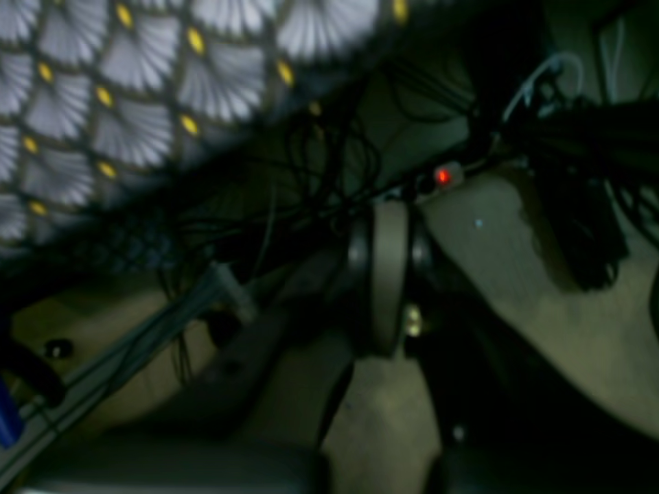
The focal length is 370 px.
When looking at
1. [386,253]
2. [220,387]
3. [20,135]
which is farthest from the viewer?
[20,135]

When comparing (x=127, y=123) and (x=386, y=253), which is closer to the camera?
(x=386, y=253)

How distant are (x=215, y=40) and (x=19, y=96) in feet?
0.27

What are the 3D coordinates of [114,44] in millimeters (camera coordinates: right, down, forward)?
(-69, -66, 132)

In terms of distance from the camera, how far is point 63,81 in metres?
0.14

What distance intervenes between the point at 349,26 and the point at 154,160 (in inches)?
3.28

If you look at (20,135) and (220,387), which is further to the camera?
(20,135)

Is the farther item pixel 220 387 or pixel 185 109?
pixel 185 109

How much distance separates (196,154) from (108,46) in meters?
0.04

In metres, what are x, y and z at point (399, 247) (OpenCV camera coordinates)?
(0.018, 0.000, 0.095)

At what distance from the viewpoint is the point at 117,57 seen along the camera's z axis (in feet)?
0.44

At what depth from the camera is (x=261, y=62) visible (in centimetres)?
11.9

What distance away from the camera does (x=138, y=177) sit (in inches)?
5.87

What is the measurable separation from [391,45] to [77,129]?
11.5 cm

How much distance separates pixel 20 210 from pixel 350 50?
0.15 m

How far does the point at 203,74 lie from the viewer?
0.416 feet

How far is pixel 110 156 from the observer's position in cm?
14.8

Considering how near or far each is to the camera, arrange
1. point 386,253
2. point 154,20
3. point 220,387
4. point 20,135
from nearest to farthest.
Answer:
point 220,387 < point 386,253 < point 154,20 < point 20,135

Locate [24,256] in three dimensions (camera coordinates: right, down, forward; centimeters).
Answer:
(-13.2, 0.4, 18.1)

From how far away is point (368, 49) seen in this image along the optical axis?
111 millimetres

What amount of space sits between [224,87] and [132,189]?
57 millimetres

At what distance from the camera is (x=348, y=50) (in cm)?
11.1

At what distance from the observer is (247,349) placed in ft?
0.22
